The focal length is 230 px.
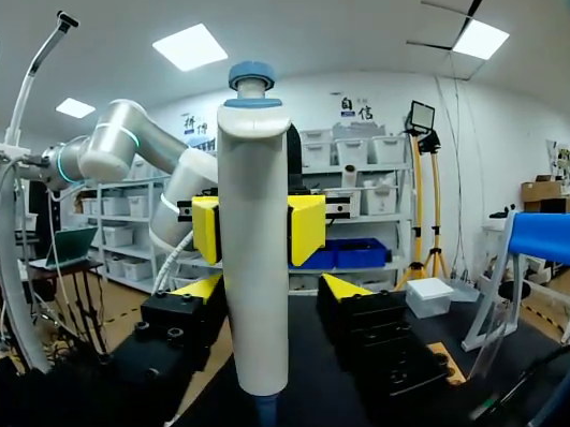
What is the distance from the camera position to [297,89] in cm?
237.2

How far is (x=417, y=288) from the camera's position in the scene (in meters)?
0.52

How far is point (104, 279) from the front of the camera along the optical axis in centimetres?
243.1

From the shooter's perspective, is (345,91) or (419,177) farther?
(345,91)

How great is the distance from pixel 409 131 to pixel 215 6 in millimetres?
1861

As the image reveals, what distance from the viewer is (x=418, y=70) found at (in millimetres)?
1995

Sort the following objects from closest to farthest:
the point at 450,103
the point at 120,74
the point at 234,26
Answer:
the point at 234,26, the point at 120,74, the point at 450,103

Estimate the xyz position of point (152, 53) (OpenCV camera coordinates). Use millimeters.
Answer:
(-1349, -1626, 1589)

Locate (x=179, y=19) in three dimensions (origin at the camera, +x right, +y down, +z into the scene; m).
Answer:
(-0.872, -1.611, 1.216)

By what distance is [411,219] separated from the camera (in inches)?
67.70

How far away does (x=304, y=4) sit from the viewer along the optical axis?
121.4 centimetres

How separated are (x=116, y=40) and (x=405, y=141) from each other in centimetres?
286.1

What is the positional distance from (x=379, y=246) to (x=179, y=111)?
299.8 cm

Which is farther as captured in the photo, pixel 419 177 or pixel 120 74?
pixel 120 74

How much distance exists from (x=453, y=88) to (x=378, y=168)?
1.87m

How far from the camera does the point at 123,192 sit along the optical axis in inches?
108.83

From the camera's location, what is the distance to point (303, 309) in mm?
619

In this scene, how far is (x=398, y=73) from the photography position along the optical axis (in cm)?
212.0

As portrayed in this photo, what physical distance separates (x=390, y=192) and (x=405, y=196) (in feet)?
1.61

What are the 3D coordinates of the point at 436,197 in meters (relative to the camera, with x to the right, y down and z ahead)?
(1.384, -0.113, 1.731)

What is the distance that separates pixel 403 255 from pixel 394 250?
206mm

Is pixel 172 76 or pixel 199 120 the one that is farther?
pixel 199 120

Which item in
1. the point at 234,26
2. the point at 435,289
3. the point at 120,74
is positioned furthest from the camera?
the point at 120,74
